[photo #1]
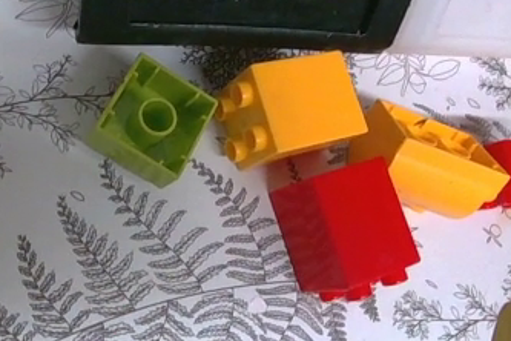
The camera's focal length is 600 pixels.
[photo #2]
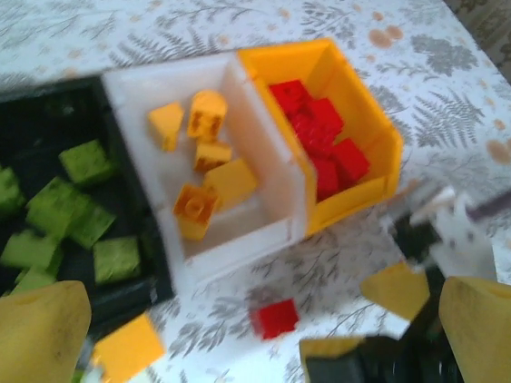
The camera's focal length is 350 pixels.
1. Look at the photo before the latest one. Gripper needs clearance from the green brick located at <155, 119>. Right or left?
right
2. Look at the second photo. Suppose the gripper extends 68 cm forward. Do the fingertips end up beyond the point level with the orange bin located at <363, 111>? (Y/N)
Y
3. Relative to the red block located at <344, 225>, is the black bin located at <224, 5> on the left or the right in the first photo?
left
